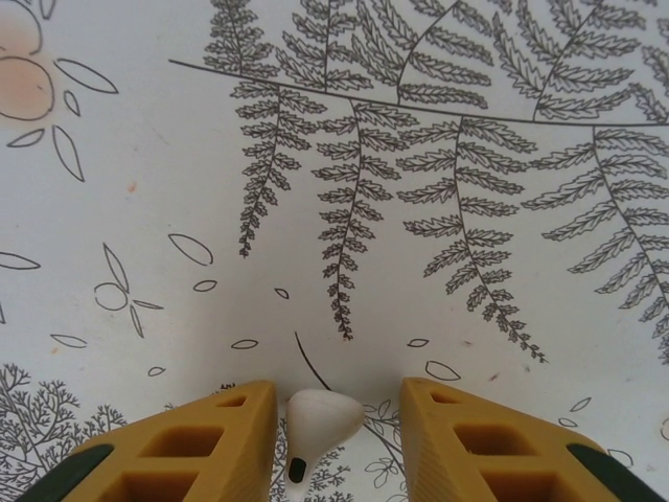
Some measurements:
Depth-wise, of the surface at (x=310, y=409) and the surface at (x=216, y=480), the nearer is the surface at (x=216, y=480).
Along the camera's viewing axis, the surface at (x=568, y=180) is 0.079 m out.
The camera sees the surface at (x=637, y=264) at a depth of 0.084 m.
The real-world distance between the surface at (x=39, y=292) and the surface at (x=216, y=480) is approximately 0.059 m.
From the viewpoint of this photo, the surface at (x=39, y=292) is 0.086 m away.
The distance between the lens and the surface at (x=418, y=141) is 0.077 m.
